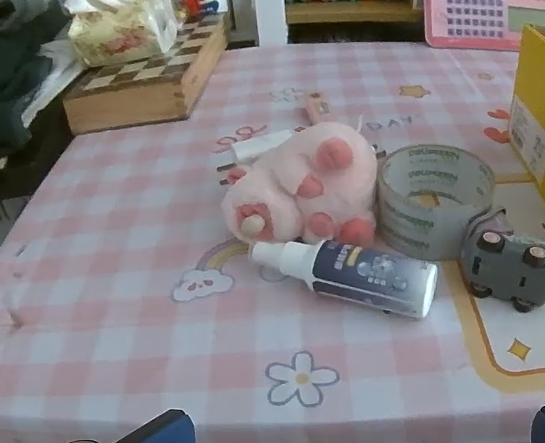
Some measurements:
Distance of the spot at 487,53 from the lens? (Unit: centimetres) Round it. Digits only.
65

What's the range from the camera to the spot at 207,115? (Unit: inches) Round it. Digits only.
22

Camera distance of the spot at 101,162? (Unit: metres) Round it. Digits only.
0.50

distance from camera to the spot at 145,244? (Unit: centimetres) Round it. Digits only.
39

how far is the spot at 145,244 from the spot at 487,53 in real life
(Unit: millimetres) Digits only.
531

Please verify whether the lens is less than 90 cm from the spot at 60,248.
yep

